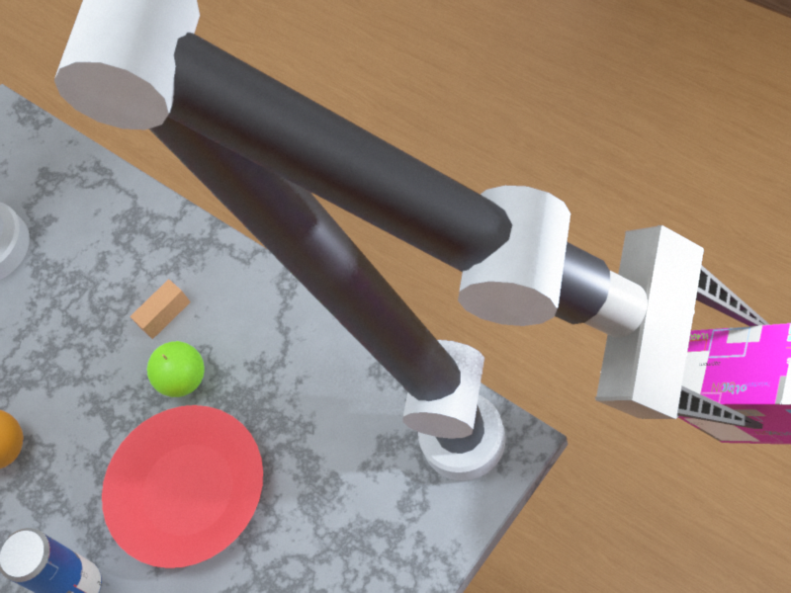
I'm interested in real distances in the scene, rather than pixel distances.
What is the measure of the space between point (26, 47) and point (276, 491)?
194.8cm

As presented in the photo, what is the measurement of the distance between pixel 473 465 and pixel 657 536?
96.3 centimetres

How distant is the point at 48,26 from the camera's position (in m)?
2.880

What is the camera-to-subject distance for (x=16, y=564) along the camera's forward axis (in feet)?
3.733

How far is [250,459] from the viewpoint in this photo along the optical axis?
1269mm

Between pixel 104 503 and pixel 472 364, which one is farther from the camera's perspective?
pixel 104 503

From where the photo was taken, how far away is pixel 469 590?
2072mm

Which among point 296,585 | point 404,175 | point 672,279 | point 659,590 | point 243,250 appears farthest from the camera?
point 659,590

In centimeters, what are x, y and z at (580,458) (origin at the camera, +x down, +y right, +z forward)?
(29.3, 33.6, 214.2)

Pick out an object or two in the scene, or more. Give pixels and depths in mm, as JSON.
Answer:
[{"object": "can", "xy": [46, 564], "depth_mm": 1139}, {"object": "plate", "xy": [182, 486], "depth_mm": 1284}]

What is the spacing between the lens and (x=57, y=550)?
116.2 centimetres

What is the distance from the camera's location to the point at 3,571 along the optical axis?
3.735ft

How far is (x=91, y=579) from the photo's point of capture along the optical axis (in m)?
1.228

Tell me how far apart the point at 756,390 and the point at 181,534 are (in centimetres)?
63.3

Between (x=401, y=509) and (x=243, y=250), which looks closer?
(x=401, y=509)

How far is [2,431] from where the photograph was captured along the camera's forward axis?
1299 mm

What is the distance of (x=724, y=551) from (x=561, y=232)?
4.557 feet

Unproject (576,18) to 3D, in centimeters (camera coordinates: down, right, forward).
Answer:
(-61.0, 39.8, 259.1)
